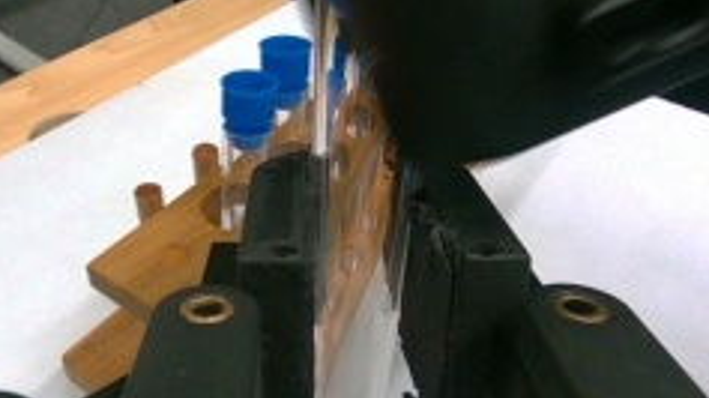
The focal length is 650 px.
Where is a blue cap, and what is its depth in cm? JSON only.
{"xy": [252, 88], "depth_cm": 18.4}
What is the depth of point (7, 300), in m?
0.28
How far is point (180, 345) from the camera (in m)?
0.06
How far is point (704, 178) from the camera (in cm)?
35.7
